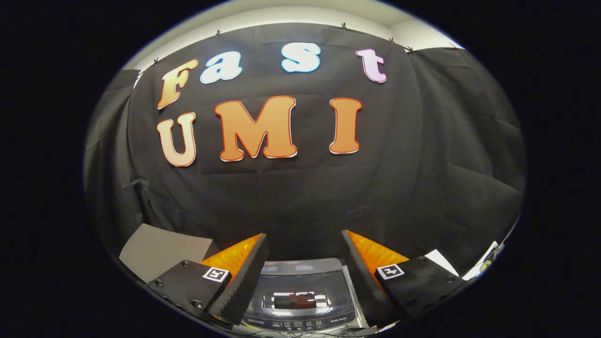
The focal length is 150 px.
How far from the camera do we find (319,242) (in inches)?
34.63

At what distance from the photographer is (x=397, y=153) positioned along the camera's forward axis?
0.77 meters

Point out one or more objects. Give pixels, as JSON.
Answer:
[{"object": "washing machine", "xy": [300, 295]}]

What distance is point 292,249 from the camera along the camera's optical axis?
34.06 inches

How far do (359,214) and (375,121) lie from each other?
0.63 meters

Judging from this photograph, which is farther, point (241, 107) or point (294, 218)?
point (294, 218)

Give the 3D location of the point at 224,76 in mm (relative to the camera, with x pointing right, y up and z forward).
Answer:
(-383, 516, 501)

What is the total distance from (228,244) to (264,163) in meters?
0.69

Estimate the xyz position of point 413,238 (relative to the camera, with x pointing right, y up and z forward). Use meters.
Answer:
(0.909, -0.644, 0.881)

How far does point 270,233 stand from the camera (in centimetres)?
79.6

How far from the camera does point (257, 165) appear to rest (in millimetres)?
666

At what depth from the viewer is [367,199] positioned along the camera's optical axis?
2.717ft

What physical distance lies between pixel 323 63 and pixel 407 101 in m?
0.58

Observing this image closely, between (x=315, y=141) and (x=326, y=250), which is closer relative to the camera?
(x=315, y=141)

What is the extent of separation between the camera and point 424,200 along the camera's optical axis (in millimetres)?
825

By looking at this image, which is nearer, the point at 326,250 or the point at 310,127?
the point at 310,127

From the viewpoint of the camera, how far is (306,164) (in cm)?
70.4

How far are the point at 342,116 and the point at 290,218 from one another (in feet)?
2.14
